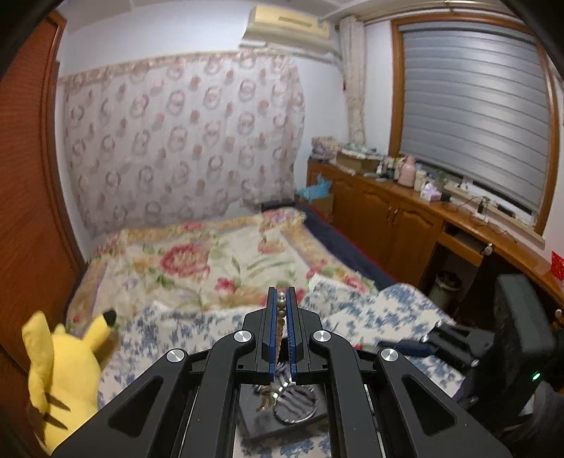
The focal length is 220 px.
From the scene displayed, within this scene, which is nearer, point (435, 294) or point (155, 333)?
point (155, 333)

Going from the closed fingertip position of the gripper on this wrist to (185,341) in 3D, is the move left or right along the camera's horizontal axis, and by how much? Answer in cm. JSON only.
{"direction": "left", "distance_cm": 27.3}

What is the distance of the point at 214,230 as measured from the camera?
4.069ft

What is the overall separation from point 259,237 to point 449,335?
109.5 cm

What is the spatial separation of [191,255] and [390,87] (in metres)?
2.112

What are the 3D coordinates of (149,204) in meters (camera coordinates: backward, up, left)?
(-1.677, 0.315, 1.194)

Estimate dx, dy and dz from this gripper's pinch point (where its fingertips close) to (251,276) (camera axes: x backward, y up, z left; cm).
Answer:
(-78.1, -12.3, 13.1)

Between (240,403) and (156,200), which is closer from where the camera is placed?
(240,403)

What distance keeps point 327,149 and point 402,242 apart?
1.180 m

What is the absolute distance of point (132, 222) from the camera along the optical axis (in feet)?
5.438

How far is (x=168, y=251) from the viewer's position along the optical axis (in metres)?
1.047

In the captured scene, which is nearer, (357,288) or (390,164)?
(357,288)

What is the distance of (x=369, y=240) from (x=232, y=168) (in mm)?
1362

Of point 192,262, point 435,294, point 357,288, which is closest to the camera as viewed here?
point 357,288

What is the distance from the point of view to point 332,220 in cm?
201.4

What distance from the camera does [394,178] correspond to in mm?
1605

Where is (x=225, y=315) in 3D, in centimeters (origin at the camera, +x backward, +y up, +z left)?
(-68.5, -25.5, 19.0)

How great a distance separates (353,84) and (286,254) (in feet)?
5.992

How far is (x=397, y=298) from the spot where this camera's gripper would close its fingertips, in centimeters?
40.0

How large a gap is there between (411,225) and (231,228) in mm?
1168

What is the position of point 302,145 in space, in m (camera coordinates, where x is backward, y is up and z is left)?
(-2.100, 0.977, -0.219)

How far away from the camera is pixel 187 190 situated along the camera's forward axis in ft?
5.900

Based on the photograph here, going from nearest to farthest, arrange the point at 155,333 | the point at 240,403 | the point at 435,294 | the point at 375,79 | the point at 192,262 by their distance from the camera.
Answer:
the point at 240,403 < the point at 155,333 < the point at 192,262 < the point at 435,294 < the point at 375,79

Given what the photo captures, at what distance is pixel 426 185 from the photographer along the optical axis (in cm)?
122.9

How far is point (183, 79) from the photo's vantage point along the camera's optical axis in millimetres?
1307

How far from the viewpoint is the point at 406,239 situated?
1.321m

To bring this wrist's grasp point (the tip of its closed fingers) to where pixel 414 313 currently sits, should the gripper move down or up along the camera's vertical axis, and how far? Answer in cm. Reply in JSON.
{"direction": "down", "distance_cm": 12.3}
